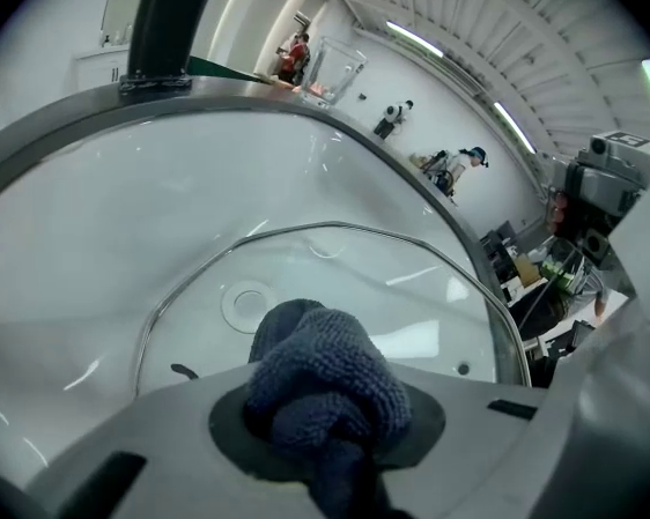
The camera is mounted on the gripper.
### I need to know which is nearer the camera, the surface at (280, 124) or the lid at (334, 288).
the surface at (280, 124)

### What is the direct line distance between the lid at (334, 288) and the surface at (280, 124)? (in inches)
approx. 7.7 inches

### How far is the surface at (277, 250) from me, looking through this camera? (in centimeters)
approx. 21.2 centimeters

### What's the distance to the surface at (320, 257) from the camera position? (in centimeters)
approx. 23.7 centimeters

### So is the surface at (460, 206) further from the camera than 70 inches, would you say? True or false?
true

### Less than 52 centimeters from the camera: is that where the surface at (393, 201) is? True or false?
true

